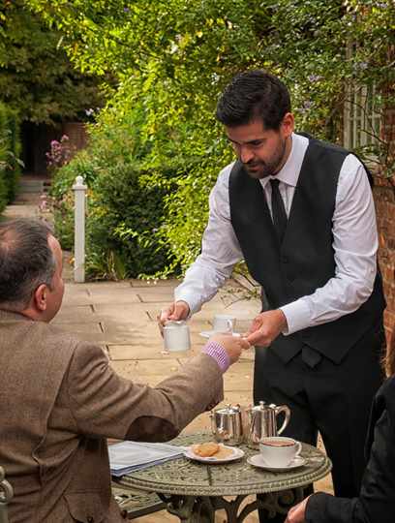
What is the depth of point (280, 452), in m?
3.561
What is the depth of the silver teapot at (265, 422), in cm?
378.5
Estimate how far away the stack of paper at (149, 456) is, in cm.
380.6
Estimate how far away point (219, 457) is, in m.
3.670
